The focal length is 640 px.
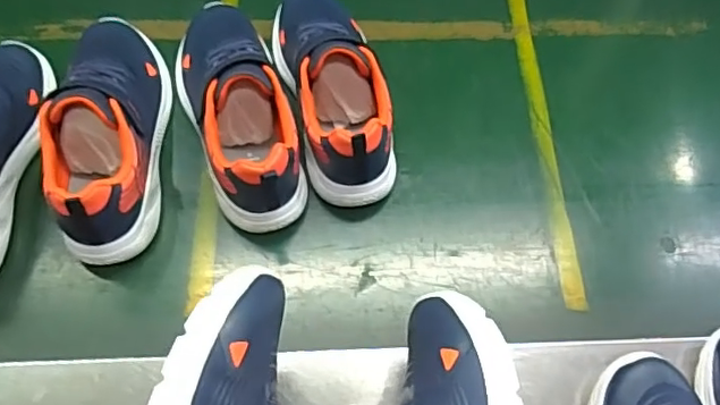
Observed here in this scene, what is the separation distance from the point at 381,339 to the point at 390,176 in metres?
0.159

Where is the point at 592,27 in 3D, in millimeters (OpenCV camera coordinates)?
(273, -205, 742)

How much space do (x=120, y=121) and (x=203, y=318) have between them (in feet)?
0.813

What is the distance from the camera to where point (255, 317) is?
1.365 ft

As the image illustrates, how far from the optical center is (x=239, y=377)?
1.271 feet

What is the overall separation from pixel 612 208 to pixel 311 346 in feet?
1.080

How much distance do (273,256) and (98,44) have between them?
280mm

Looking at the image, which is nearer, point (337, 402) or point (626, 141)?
point (337, 402)

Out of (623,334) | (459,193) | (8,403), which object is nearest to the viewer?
(8,403)

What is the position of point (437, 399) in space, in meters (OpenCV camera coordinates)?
(0.049, 0.125, 0.408)

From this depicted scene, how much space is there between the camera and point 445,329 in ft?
1.461

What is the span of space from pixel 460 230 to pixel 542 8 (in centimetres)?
30.7

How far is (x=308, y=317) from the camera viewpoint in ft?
1.896

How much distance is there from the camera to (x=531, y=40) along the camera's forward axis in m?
0.725

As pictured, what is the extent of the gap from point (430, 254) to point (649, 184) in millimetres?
241

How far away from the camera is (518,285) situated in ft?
1.977

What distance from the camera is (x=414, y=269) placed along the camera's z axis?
1.989ft

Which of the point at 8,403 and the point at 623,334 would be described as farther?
the point at 623,334

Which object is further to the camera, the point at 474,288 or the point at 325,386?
the point at 474,288

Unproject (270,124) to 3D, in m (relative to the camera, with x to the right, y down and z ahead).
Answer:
(-0.087, -0.076, 0.617)

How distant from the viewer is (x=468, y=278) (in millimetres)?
605

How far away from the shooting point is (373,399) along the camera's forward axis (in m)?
0.525

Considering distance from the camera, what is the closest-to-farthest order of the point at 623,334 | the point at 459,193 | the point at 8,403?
1. the point at 8,403
2. the point at 623,334
3. the point at 459,193
